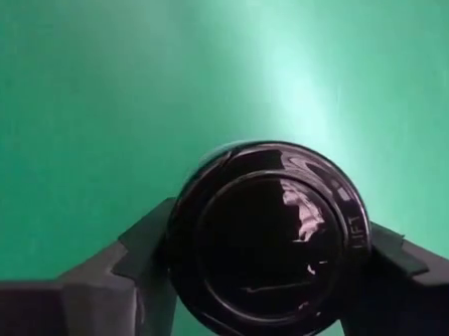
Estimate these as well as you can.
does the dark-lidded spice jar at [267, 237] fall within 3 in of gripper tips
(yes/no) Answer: Yes.
